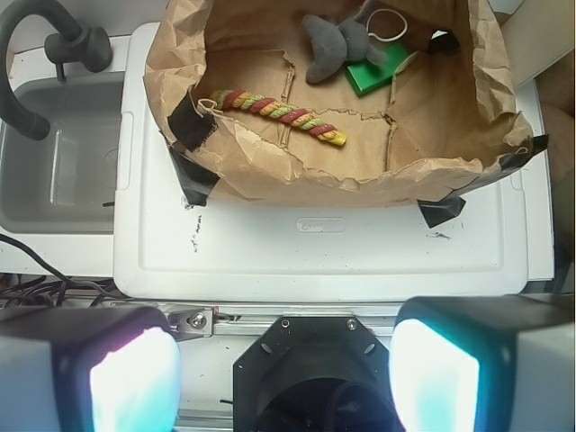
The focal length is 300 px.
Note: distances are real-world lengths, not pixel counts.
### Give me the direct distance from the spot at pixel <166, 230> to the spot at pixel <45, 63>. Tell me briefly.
10.3 in

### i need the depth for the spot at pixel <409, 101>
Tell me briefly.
Maybe 11.6 in.

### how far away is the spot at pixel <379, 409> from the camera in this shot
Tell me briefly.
Maybe 8.1 in.

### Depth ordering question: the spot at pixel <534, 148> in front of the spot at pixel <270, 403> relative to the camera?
Yes

